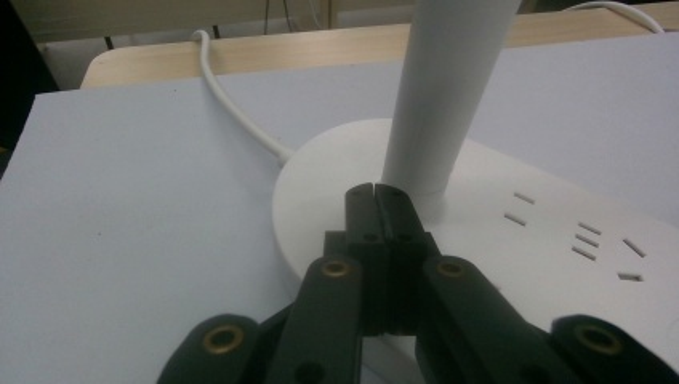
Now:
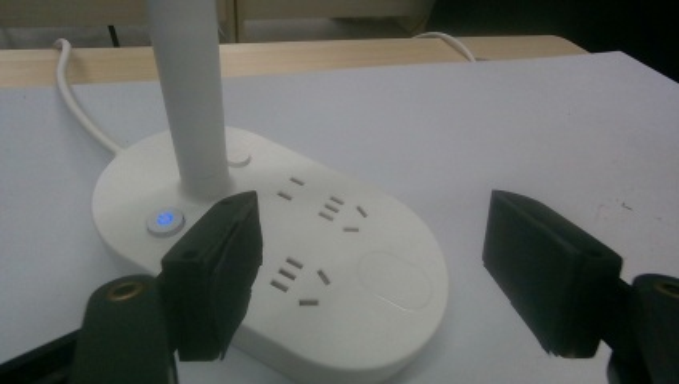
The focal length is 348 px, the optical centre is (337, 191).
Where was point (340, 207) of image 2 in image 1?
[598, 239]
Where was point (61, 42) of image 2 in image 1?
[200, 33]
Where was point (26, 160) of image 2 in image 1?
[182, 160]
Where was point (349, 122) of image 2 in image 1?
[533, 115]
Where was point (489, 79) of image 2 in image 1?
out of view
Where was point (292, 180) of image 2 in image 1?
[517, 195]
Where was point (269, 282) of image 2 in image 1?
hidden
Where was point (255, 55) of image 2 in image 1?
[390, 38]
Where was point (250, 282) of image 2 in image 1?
on the gripper
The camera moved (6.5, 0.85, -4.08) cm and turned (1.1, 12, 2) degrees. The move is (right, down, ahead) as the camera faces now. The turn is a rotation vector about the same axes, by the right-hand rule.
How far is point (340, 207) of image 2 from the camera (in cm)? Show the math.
In image 1: (598, 239)
Lens distortion: small
Without the rotation = (598, 239) rotated by (-1.1, -12, -2) degrees = (500, 233)
Disparity in x = 500 - 340 = 160 px
Pixels from centre = 500 - 337 = 163 px
Depth = (focal length * move right - pixels from centre * move ahead) / disparity = (348 * 6.5 - 163 * (-4.08)) / 160 = (2262 - (-665.04)) / 160 = 2927.04 / 160 = 18.3 cm
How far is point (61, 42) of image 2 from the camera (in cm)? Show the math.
In image 1: (200, 33)
Lens distortion: small
Without the rotation = (200, 33) rotated by (-1.1, -12, -2) degrees = (102, 30)
Disparity in x = 102 - 61 = 41 px
Pixels from centre = 102 - 337 = -235 px
Depth = (focal length * move right - pixels from centre * move ahead) / disparity = (348 * 6.5 - (-235) * (-4.08)) / 41 = (2262 - 958.8) / 41 = 1303.2 / 41 = 31.8 cm
